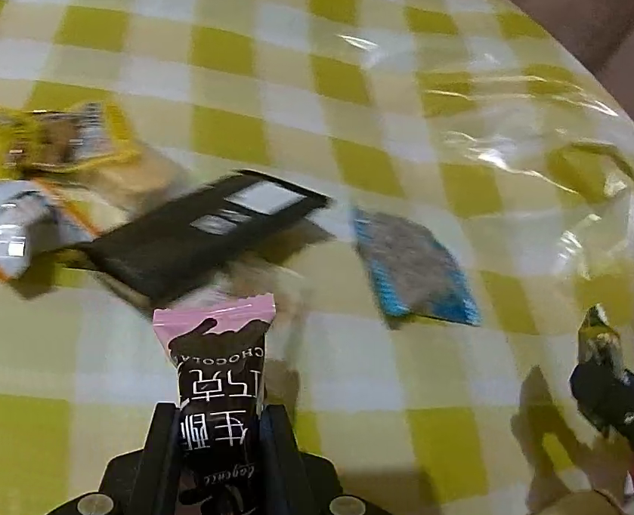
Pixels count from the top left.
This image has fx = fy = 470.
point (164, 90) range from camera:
31.4 centimetres
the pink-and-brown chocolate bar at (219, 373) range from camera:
11.7 centimetres
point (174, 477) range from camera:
8.7 centimetres
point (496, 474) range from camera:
24.8 centimetres
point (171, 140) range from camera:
28.4 centimetres
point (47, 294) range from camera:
18.4 centimetres
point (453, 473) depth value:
23.4 centimetres
